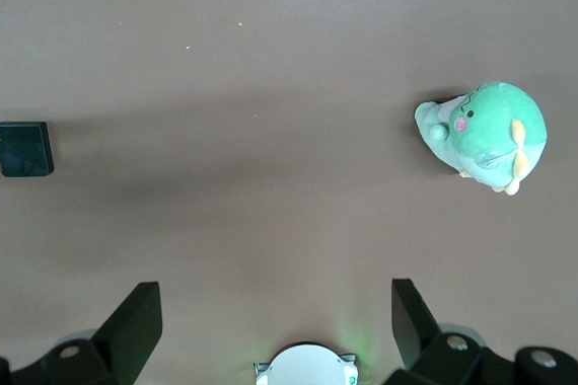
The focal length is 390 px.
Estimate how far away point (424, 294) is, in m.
0.692
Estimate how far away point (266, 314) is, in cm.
69.5
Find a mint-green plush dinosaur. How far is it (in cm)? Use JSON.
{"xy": [488, 133], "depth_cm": 43.5}
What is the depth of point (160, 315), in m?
0.164
